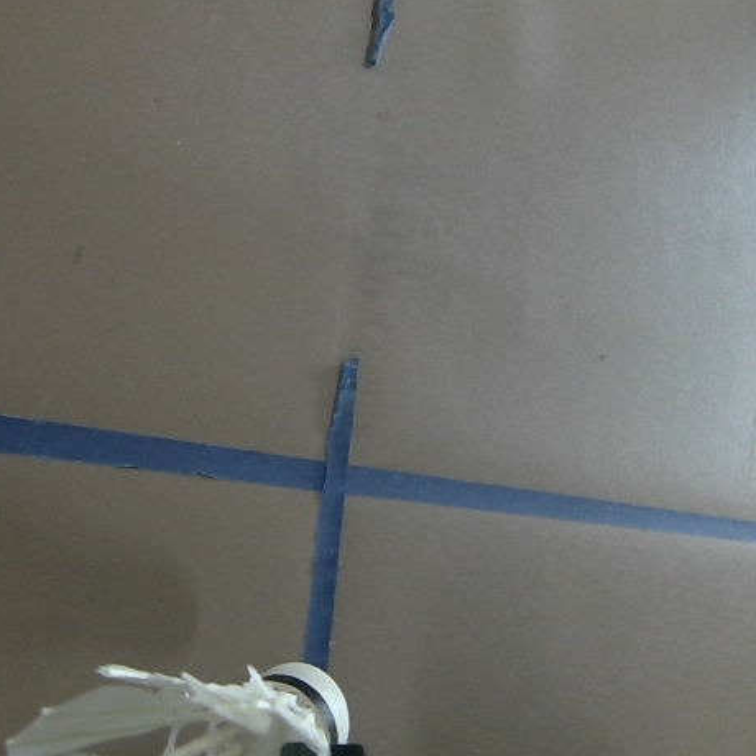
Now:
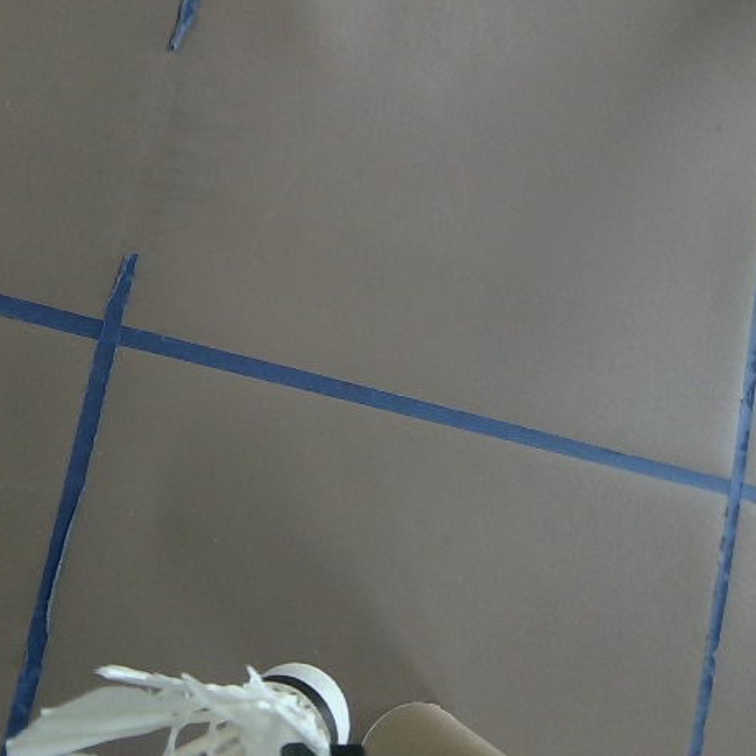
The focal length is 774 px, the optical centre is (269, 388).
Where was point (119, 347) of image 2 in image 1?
[347, 498]
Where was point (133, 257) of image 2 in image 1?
[354, 362]
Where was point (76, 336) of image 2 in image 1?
[296, 490]
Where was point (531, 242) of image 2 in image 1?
[718, 302]
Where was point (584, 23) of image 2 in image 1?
[734, 48]
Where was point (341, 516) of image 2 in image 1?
[593, 673]
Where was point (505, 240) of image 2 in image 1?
[698, 302]
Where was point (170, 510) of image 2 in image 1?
[425, 718]
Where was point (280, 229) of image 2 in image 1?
[504, 307]
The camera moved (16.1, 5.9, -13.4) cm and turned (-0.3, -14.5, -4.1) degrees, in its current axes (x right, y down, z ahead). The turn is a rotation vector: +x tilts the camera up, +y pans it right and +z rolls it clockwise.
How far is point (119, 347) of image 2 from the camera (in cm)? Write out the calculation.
In image 1: (347, 498)
Lens distortion: small
Without the rotation = (347, 498) rotated by (0.3, 14.5, 4.1) degrees = (546, 513)
Disparity in x = 546 - 119 = 427 px
Pixels from centre = 546 - 269 = 277 px
Depth = (focal length * move right - pixels from centre * move ahead) / disparity = (774 * 16.1 - 277 * (-13.4)) / 427 = (12461.4 - (-3711.8)) / 427 = 16173.2 / 427 = 37.9 cm
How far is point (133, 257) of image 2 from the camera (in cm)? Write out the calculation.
In image 1: (354, 362)
Lens distortion: small
Without the rotation = (354, 362) rotated by (0.3, 14.5, 4.1) degrees = (564, 370)
Disparity in x = 564 - 133 = 431 px
Pixels from centre = 564 - 269 = 295 px
Depth = (focal length * move right - pixels from centre * move ahead) / disparity = (774 * 16.1 - 295 * (-13.4)) / 431 = (12461.4 - (-3953)) / 431 = 16414.4 / 431 = 38.1 cm
